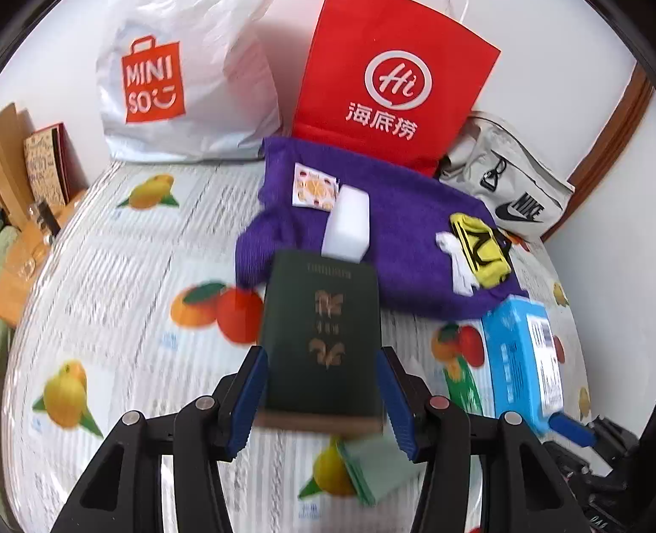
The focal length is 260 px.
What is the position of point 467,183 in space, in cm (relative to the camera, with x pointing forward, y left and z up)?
(38.1, -23.4, 14.3)

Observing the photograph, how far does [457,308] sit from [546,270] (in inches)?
15.78

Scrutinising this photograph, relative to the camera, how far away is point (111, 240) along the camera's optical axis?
8.04 inches

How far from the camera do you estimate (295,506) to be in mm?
128

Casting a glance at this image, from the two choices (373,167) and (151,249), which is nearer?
(151,249)

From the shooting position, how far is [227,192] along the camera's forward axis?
281 mm

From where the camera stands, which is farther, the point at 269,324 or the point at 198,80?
the point at 198,80

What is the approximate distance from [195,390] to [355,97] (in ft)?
1.179

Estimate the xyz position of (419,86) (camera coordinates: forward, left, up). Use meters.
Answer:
(0.260, -0.117, 0.232)

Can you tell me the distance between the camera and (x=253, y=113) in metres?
0.265

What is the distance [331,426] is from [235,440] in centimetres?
7.5

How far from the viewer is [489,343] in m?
0.255

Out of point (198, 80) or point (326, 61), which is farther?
point (326, 61)

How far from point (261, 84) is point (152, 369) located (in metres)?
0.314

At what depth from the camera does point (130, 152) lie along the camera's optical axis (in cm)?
25.5

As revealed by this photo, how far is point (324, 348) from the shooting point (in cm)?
14.7

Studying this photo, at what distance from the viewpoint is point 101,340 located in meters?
0.152

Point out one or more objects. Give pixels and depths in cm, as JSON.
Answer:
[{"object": "fruit-print bedsheet", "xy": [113, 289], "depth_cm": 18.0}, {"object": "purple towel", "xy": [394, 229], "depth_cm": 31.8}]
